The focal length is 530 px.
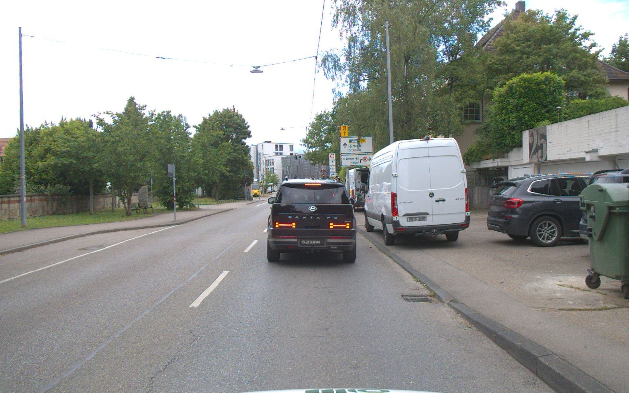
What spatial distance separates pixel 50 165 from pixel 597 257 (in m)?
31.3

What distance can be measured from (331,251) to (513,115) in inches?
627

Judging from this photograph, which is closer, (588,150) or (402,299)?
(402,299)

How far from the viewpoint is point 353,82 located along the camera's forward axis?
30.3 metres

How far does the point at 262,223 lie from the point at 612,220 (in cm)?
1770

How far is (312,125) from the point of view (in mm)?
72579

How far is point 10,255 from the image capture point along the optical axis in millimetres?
15023

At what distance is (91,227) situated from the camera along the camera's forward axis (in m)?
23.8

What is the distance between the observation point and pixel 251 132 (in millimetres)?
68918

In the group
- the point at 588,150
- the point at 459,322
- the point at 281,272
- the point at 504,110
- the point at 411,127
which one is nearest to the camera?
the point at 459,322

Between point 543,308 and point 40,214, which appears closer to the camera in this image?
point 543,308

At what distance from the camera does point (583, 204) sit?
7.55 metres

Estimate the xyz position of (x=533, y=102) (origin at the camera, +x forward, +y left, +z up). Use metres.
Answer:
(22.24, -8.99, 3.63)

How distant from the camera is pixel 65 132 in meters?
38.1

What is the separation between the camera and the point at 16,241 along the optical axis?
59.3 feet

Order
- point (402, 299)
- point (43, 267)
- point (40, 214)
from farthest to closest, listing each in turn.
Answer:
point (40, 214) → point (43, 267) → point (402, 299)

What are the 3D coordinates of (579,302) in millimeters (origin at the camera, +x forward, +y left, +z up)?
(6822, -3343, -1347)

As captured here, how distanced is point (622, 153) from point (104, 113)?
25090mm

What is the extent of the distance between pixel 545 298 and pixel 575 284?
1163mm

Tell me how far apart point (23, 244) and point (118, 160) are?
47.0 ft

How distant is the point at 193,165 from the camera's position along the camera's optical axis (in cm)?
4114

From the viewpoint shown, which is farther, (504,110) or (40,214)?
(40,214)

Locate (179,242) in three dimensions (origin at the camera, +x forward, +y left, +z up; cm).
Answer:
(1638, 434, -145)
